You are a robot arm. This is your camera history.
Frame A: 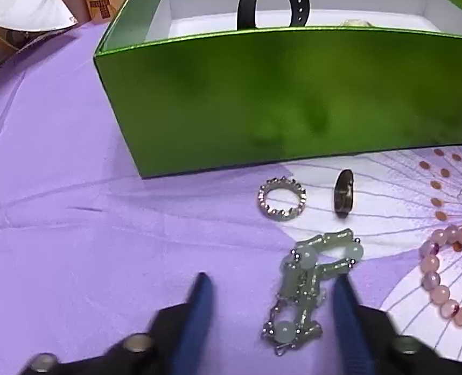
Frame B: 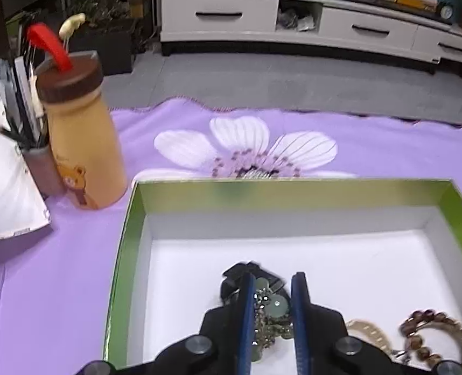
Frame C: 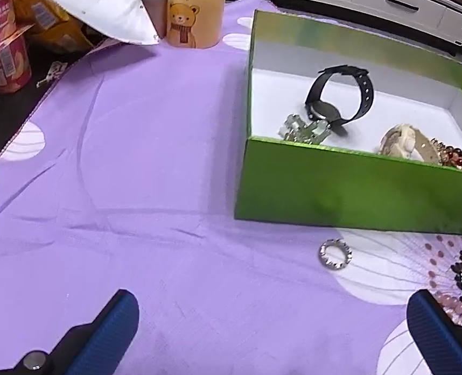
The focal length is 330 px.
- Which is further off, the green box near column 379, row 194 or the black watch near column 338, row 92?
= black watch
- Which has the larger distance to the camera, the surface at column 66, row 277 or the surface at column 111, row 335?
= surface at column 66, row 277
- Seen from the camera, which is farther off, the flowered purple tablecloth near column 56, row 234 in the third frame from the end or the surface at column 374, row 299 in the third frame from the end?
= flowered purple tablecloth near column 56, row 234 in the third frame from the end
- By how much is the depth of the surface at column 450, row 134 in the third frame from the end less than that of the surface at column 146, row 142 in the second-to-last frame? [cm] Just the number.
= 24.3
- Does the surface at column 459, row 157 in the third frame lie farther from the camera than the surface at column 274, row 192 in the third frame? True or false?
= true
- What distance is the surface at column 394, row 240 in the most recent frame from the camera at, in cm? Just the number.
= 22.4
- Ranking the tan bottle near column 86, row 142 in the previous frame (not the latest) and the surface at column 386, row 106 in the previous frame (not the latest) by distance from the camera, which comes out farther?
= surface at column 386, row 106 in the previous frame (not the latest)
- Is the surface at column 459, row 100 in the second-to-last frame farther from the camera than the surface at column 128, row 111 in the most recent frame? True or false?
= true
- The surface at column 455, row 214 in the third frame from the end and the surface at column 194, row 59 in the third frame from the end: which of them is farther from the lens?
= surface at column 455, row 214 in the third frame from the end
